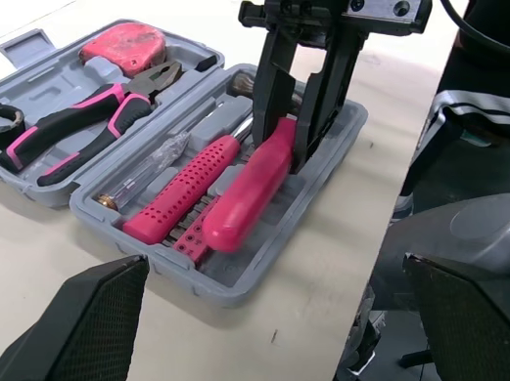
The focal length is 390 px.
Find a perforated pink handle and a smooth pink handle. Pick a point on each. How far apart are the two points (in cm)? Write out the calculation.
Perforated pink handle: at (149, 227), depth: about 20.7 cm
Smooth pink handle: at (230, 222), depth: about 18.4 cm
Offset in the image plane: about 4.5 cm
Depth offset = 20.7 - 18.4 = 2.3 cm
Distance = sqrt(offset in the image plane^2 + depth offset^2) = sqrt(4.5^2 + 2.3^2) = 5.1 cm
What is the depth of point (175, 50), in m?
0.332
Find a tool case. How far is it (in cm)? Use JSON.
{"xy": [51, 80], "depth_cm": 29.5}
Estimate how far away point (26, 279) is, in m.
0.200
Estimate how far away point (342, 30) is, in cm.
18.6
